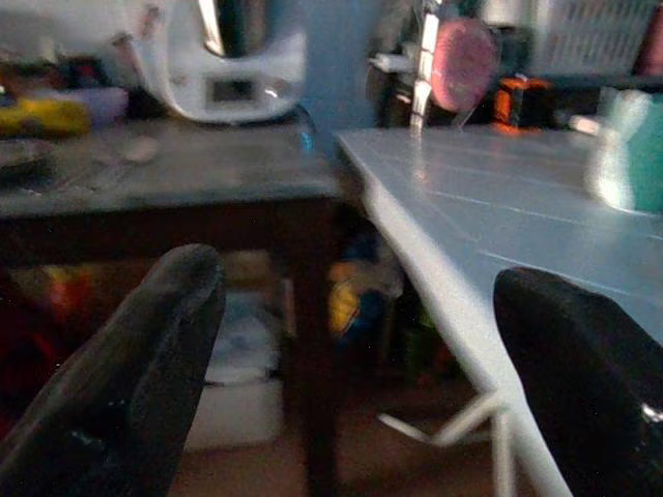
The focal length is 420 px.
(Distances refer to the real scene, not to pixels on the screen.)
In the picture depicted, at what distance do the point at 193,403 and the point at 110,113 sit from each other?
98.1 centimetres

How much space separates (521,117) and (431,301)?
55.5 centimetres

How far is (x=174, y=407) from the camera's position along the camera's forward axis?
7.1 cm

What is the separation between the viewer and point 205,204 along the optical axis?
47.8cm

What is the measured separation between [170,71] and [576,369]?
90.1 cm

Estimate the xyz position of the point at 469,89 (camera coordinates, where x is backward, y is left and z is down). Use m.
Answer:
(-0.762, -0.245, -0.290)

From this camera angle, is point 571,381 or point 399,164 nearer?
point 571,381

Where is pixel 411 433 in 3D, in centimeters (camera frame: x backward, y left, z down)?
(-101.4, -18.6, 44.5)

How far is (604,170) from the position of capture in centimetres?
38.0

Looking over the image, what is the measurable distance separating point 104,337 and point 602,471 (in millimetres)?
80

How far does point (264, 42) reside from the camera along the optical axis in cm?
84.9

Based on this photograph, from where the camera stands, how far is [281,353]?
949mm

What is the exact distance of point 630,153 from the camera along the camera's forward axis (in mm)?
357

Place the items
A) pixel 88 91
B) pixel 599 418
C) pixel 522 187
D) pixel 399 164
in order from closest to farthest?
pixel 599 418
pixel 522 187
pixel 399 164
pixel 88 91

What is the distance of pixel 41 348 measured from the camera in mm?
933

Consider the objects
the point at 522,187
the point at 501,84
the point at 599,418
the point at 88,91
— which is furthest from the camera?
the point at 88,91

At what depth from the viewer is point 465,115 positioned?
79.9 cm

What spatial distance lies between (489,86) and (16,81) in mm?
948

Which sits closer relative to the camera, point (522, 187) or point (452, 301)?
point (452, 301)

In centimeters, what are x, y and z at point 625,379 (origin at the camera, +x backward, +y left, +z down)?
(-6.1, -4.2, 1.9)

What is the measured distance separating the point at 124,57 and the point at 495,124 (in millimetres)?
815

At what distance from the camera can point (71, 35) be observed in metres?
0.955

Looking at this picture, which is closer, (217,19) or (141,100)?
(217,19)
